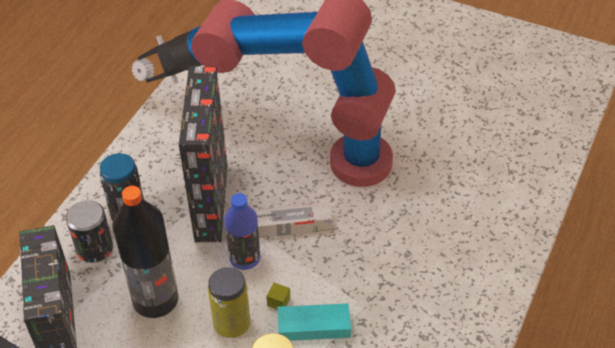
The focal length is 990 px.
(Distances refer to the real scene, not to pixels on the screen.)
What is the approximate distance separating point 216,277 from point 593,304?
1.371 metres

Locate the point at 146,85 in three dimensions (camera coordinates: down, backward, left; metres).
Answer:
(-0.298, -3.325, 0.538)

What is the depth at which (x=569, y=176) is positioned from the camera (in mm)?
2071

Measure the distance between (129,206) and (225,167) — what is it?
0.433 metres

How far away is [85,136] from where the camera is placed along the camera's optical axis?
124.88 inches

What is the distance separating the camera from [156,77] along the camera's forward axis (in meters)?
2.113

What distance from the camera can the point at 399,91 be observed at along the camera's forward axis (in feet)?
7.366

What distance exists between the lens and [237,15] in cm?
195.0

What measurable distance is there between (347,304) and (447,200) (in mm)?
347

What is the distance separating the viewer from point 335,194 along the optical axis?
204.7cm

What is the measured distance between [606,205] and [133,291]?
5.489 feet

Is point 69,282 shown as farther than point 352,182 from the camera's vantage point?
No

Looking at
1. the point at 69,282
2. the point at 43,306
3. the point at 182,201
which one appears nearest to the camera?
the point at 43,306

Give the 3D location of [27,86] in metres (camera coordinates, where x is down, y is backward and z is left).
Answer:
(-0.293, -3.328, 0.938)

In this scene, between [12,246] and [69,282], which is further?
[12,246]

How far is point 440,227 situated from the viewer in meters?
1.987

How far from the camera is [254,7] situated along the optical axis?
2448 mm

